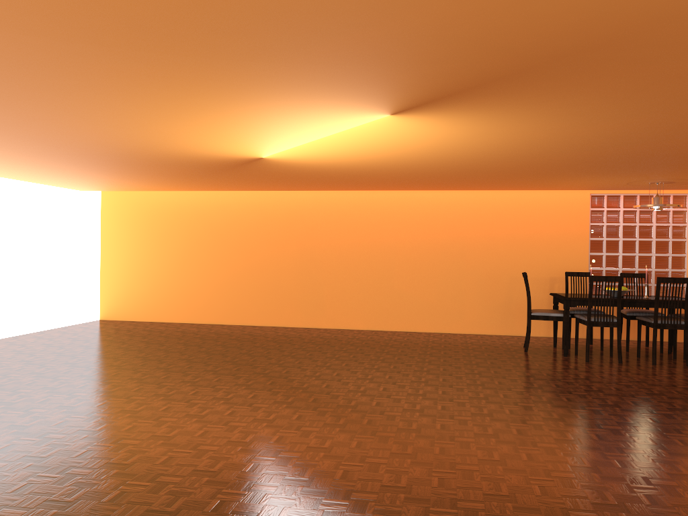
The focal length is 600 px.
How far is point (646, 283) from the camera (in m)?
5.92
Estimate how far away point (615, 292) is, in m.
5.95
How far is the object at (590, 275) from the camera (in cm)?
595.0
